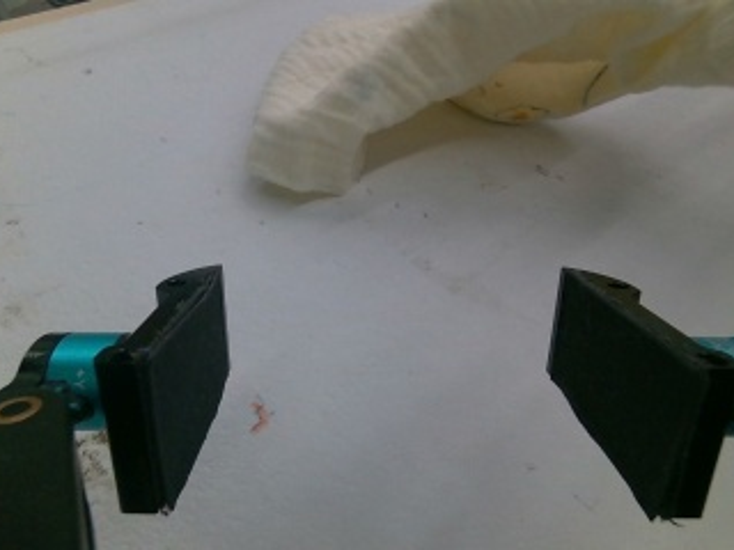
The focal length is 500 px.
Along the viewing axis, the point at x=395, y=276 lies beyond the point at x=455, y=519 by 6.2 centimeters.
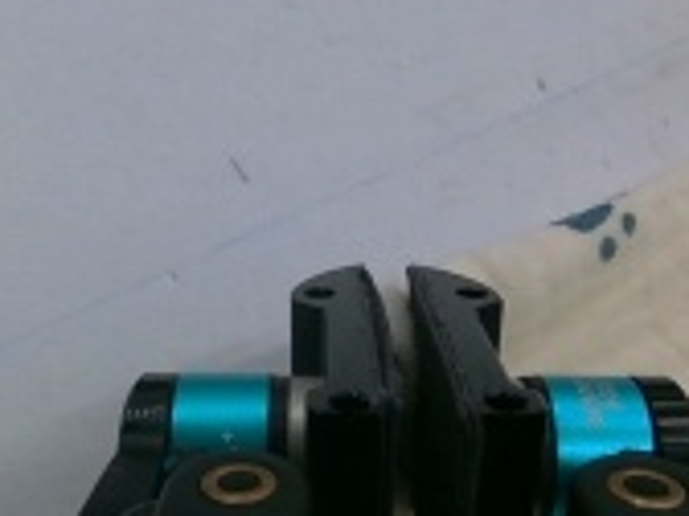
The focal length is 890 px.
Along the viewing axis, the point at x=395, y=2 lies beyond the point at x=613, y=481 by 11.3 centimeters.
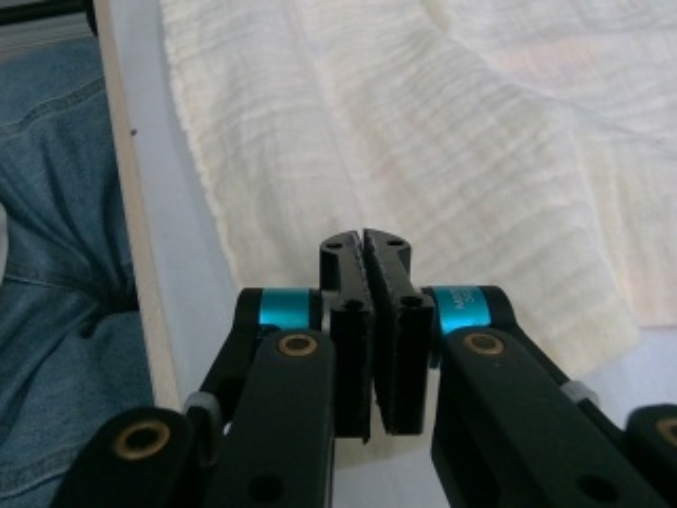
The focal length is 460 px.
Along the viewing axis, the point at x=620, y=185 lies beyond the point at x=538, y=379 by 11.2 centimeters.
